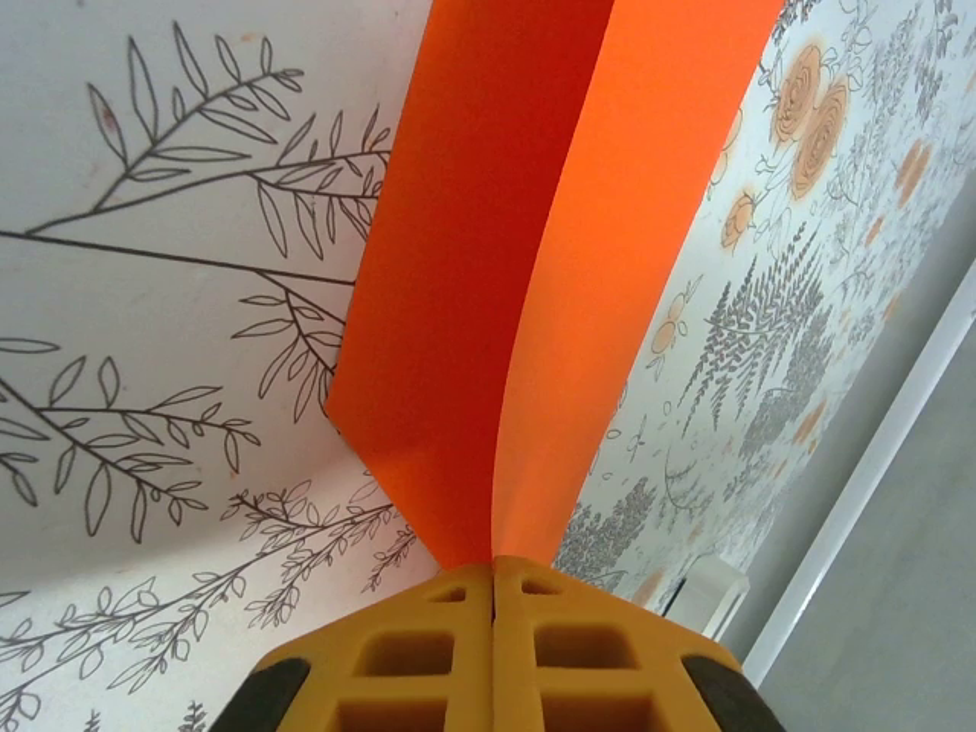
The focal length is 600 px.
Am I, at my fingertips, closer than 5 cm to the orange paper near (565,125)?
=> no
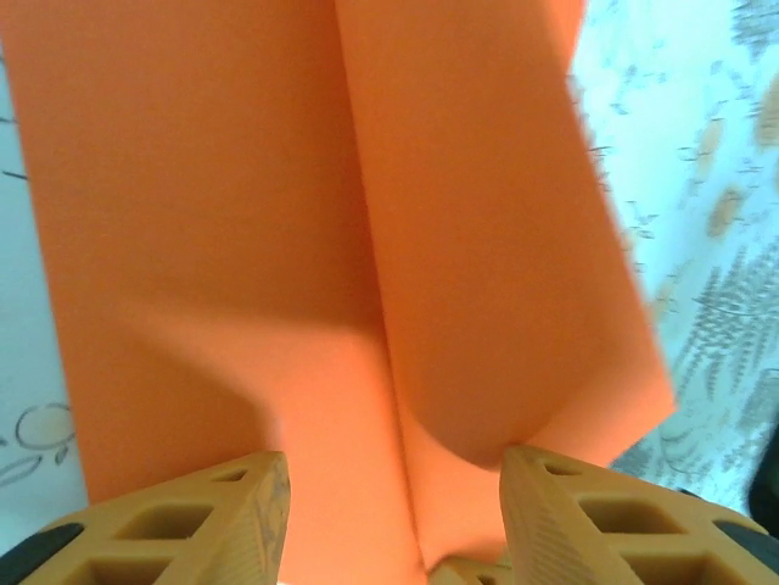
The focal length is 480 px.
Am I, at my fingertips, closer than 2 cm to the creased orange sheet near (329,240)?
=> no
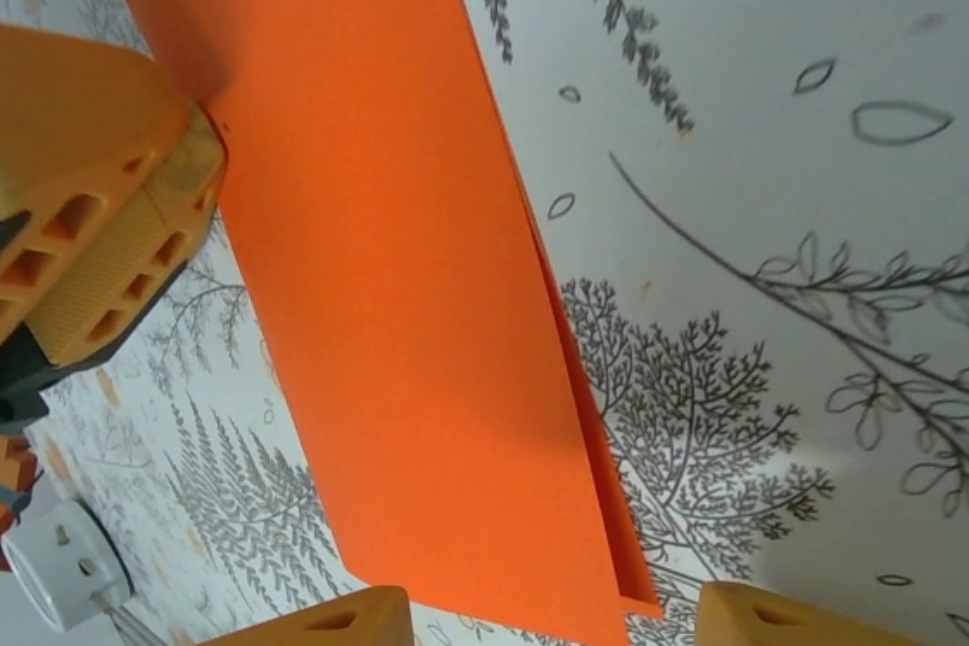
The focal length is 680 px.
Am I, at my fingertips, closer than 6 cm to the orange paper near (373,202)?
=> no
